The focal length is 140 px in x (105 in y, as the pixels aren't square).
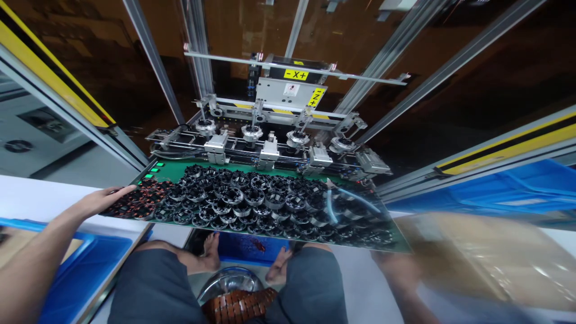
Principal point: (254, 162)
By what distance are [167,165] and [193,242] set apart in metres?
0.814

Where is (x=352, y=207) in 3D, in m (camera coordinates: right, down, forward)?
(0.244, 0.150, 0.349)

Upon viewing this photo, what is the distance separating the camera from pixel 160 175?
1.685ft

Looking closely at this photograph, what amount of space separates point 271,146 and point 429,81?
27.90 inches

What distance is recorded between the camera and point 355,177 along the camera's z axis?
521mm

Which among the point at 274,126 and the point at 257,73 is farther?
the point at 274,126

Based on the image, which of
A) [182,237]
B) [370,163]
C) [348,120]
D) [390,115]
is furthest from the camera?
[182,237]

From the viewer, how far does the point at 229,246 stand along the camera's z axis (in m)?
1.053

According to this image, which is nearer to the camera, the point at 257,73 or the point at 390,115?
the point at 257,73

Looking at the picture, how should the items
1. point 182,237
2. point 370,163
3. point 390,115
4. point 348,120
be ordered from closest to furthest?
point 370,163 < point 348,120 < point 390,115 < point 182,237

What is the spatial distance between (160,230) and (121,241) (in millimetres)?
616

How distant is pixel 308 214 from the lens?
0.355 metres

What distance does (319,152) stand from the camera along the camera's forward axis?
478 mm

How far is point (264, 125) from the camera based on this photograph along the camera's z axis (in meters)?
0.724

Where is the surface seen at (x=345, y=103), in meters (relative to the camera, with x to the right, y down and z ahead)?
(0.651, -0.557, 1.012)

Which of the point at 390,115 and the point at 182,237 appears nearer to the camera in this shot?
the point at 390,115

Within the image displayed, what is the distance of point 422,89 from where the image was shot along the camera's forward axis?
55.3 cm

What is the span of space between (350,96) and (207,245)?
1.581 metres

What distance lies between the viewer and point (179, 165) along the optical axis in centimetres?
55.4

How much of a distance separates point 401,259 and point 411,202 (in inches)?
14.16

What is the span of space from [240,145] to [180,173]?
293mm

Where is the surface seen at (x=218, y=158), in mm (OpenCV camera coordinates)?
(-135, -17, 512)

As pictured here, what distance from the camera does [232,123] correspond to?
3.781 feet
